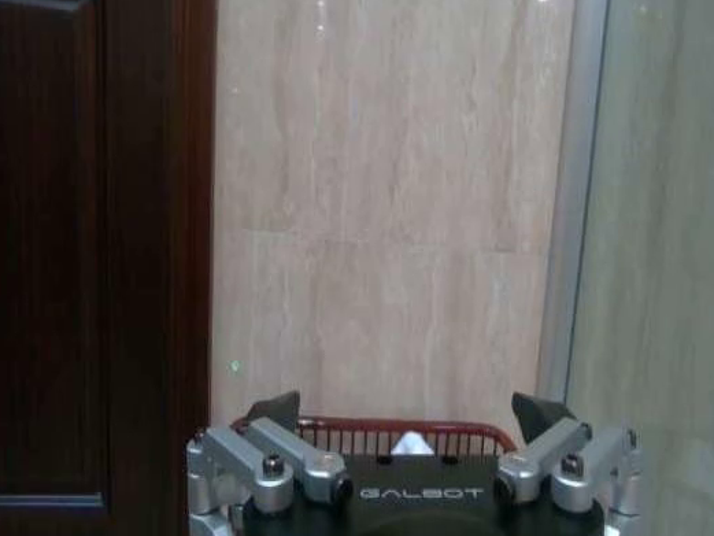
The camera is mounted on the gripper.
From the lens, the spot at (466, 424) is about 665 millimeters away.
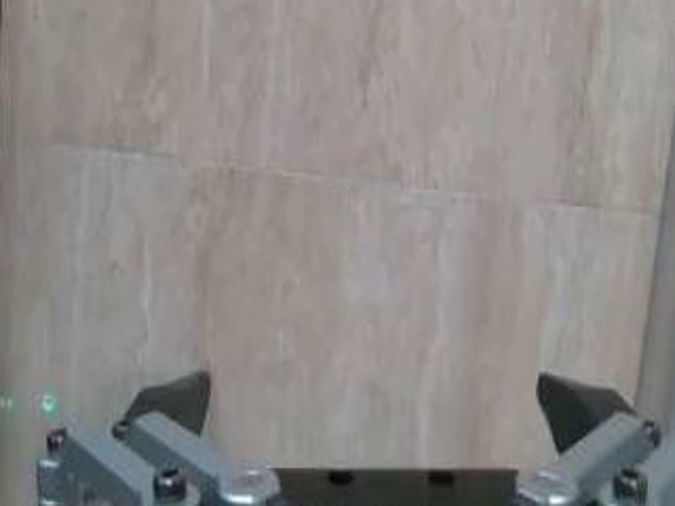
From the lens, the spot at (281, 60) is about 468 millimeters away.
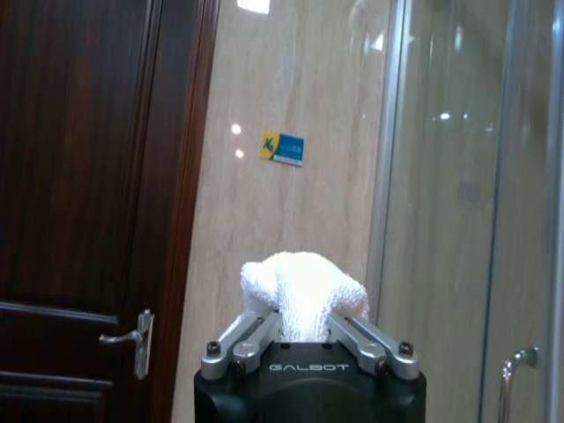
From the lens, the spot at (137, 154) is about 854 millimeters away.
